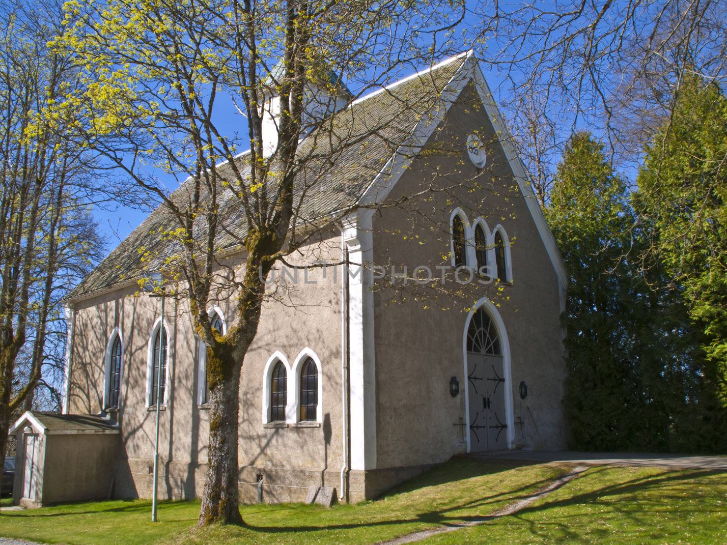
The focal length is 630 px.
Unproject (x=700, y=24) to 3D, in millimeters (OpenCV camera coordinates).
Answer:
(3501, -2583, 6480)

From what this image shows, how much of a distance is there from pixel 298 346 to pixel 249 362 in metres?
1.83

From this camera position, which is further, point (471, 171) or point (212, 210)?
point (471, 171)

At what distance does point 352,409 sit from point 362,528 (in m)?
3.04

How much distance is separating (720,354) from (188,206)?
40.5ft

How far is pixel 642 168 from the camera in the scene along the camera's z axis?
14547 millimetres

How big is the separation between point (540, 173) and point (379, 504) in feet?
52.3

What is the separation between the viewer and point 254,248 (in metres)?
10.7

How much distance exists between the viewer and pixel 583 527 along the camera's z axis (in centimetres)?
845

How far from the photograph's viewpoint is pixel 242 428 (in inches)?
581

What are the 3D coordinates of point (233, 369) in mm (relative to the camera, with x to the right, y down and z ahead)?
(-2120, 1586, 10296)

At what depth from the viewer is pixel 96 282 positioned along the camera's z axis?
848 inches

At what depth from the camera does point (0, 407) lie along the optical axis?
15450 millimetres

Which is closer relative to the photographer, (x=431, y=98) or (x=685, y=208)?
(x=431, y=98)

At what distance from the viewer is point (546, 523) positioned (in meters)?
8.86

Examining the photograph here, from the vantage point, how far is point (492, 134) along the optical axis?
17.7m

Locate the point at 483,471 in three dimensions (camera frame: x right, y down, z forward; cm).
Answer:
(242, 400, 1260)

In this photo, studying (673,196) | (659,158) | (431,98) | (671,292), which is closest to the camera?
(659,158)

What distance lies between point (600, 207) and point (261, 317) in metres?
10.6

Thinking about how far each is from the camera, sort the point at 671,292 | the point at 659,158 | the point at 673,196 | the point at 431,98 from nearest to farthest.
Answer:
the point at 659,158 < the point at 431,98 < the point at 673,196 < the point at 671,292

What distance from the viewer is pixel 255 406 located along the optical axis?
47.7 feet

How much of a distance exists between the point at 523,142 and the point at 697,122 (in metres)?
2.78

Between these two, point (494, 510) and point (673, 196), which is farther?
point (673, 196)
